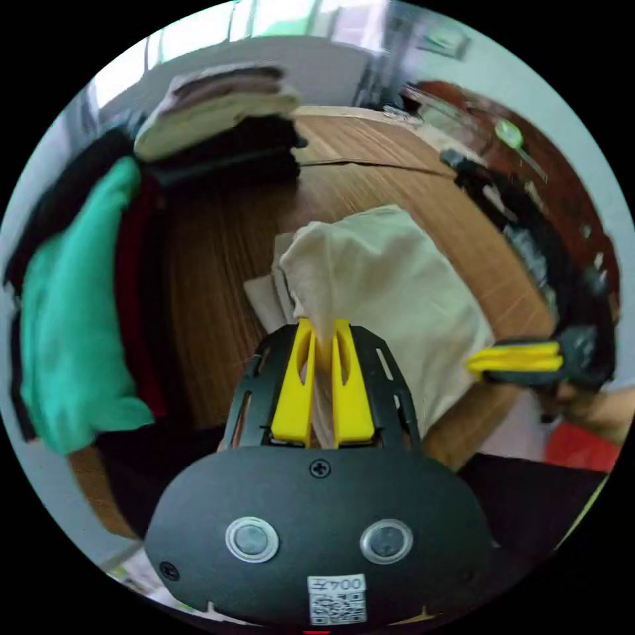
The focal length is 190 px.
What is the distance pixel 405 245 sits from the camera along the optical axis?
1.932 ft
